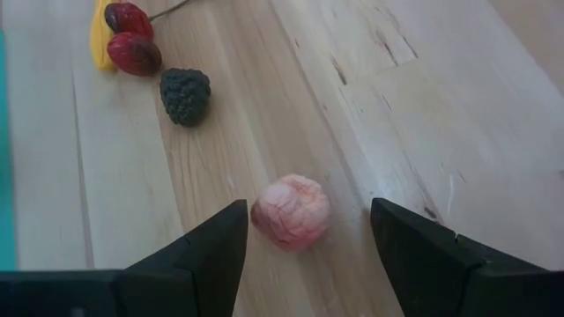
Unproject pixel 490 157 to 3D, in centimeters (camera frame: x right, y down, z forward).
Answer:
(8.9, -0.1, 12.2)

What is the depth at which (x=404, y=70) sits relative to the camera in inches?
5.45

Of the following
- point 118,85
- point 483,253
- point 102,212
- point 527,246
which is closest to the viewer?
point 483,253

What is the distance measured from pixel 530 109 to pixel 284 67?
11.4 cm

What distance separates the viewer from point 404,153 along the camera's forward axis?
127mm

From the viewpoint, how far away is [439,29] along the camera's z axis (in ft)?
0.47

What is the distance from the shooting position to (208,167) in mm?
136

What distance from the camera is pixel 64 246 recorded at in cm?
13.3

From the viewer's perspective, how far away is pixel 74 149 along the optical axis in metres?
0.15

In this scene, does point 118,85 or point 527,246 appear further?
point 118,85

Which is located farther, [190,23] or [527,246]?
[190,23]

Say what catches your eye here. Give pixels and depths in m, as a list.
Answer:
- dark berry (184, 95): 0.130 m

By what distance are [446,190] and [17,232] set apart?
20.1 centimetres

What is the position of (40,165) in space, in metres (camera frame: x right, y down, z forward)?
(-0.126, 0.003, 0.148)

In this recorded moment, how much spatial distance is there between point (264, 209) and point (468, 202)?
0.09 metres

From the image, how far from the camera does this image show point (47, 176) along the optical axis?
14.5 centimetres

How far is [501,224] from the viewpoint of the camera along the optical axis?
0.11m

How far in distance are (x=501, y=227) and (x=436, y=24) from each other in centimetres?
10.1
